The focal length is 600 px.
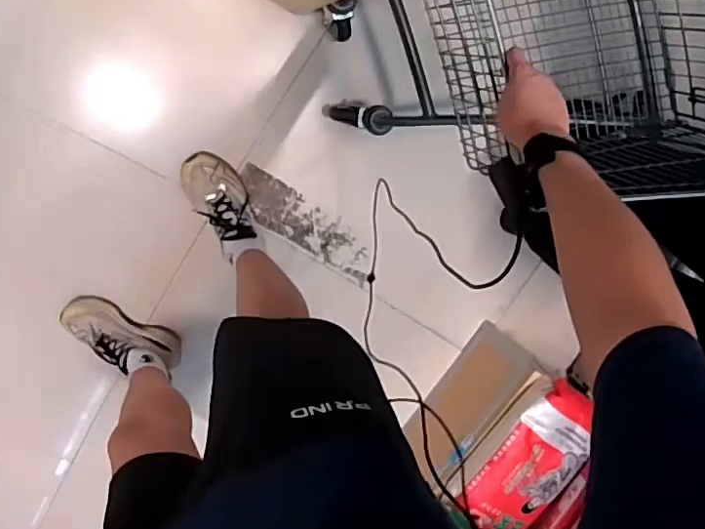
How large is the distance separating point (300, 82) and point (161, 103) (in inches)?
11.55

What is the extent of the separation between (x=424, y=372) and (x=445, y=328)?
0.435 feet

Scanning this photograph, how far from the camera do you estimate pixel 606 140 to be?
3.148 feet

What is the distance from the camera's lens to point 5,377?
1.284 metres

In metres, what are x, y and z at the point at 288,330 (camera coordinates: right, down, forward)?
(-0.073, 0.076, 0.681)

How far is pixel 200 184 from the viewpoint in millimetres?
1190

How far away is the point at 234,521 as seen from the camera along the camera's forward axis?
0.431m

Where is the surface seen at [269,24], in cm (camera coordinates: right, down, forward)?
(-15.1, -50.0, 116.2)

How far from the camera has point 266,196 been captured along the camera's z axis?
1.290m

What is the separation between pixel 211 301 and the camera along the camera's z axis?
4.289 feet

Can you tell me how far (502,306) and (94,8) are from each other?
3.859 feet

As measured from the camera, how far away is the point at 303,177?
1306 millimetres

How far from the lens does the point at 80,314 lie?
1.219 m

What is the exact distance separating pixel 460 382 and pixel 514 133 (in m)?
1.083

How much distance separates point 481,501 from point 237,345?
848 millimetres

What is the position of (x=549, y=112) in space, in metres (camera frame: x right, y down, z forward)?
(0.200, -0.157, 0.572)

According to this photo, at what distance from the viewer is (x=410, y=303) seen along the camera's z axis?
4.905 feet
